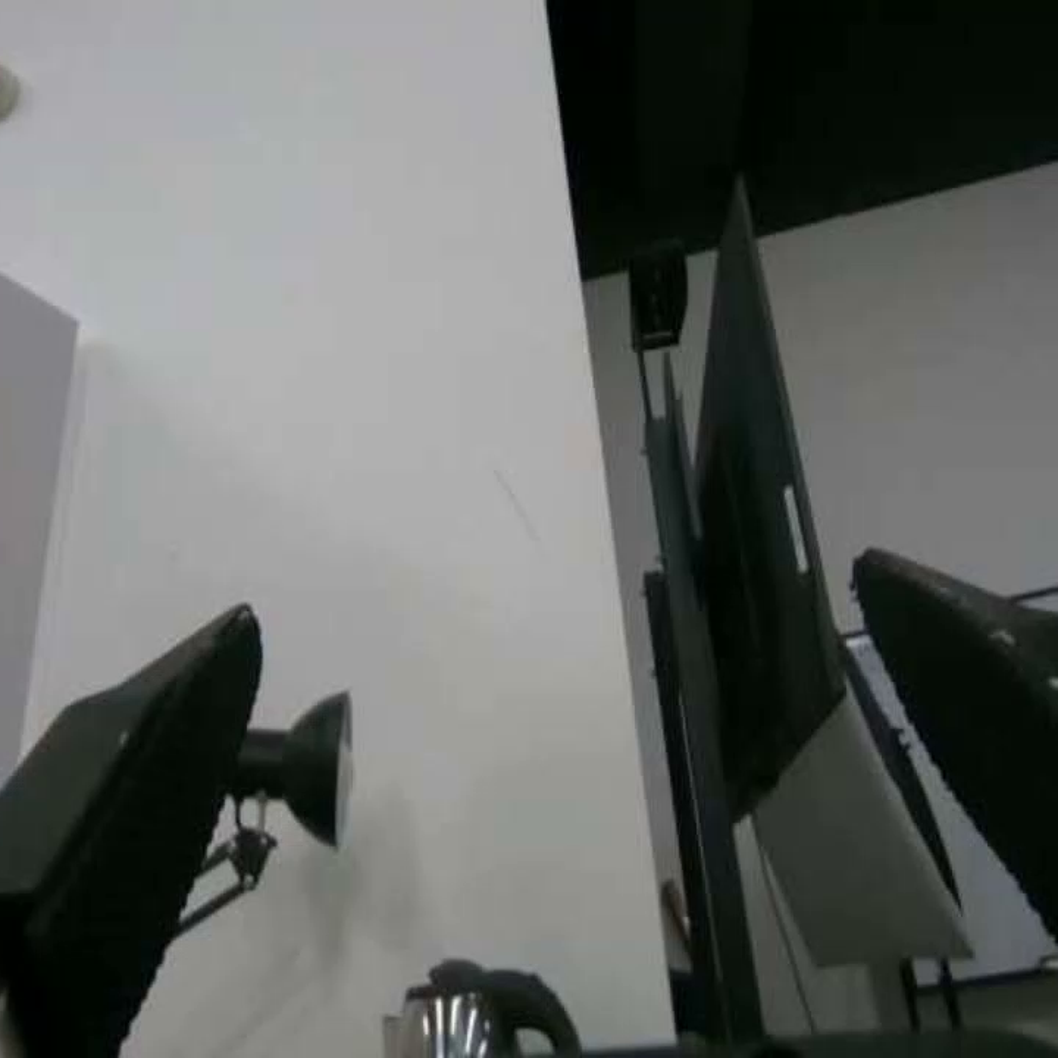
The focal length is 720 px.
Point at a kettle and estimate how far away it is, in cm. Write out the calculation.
Location: (472, 1011)
Opposite edges: (403, 1008), (565, 1008)
Size in pixels = 565 - 403 = 162 px
Physical size ≈ 16.3 cm
Depth = focal length · physical size / size in pixels = 720 · 16.3 / 162 = 72.4 cm
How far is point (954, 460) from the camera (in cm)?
290.1
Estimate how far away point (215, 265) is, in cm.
115.0
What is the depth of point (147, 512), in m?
1.064
